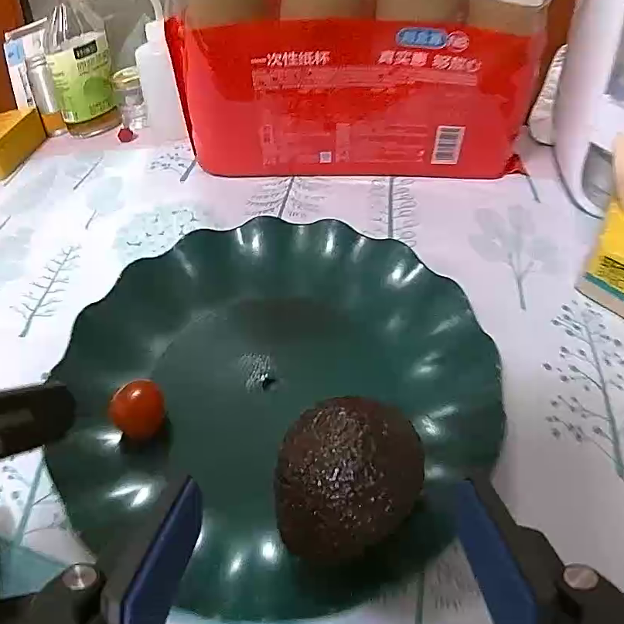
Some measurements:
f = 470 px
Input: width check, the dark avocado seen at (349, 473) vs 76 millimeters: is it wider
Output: no
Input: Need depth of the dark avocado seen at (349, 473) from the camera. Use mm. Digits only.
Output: 170
